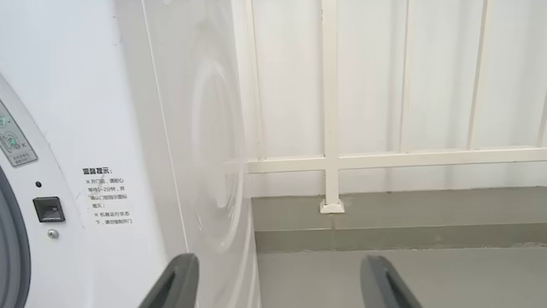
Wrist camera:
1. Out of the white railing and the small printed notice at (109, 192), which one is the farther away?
the white railing
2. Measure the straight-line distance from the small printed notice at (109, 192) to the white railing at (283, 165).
82 cm
